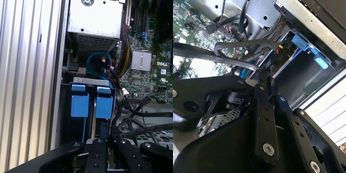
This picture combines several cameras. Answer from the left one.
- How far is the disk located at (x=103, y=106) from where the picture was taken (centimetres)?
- Approximately 17.4 cm.
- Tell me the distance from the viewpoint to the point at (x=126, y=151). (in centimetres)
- Approximately 9.8 cm.
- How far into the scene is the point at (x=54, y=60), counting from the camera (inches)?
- Approximately 13.0 in.
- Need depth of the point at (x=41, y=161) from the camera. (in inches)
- Approximately 3.5 in.
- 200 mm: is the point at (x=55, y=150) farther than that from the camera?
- No.
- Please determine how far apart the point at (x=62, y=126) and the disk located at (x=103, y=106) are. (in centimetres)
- Approximately 11.4 cm.
